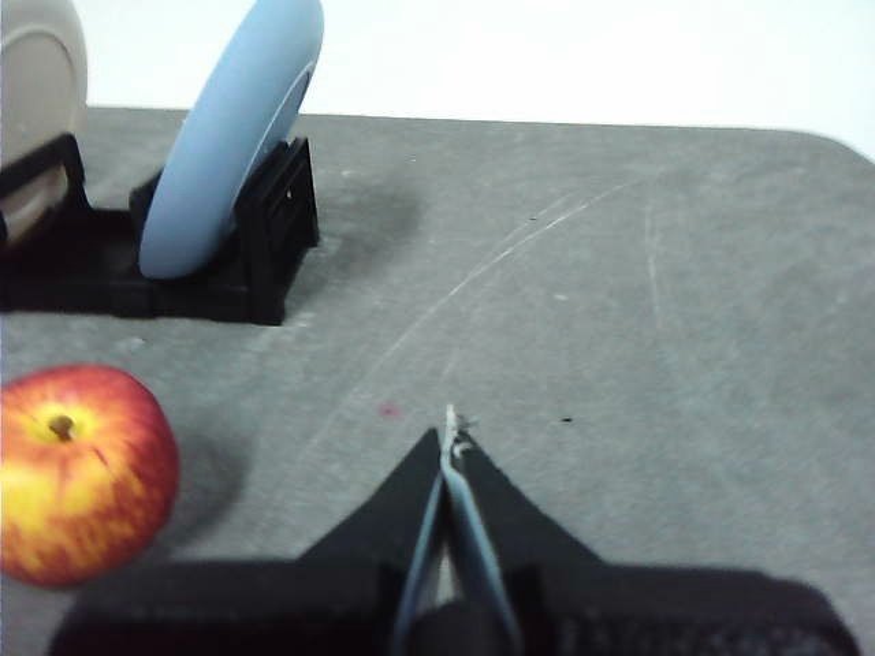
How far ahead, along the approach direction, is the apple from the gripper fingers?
Roughly 2.0 in.
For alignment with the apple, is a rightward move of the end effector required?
No.
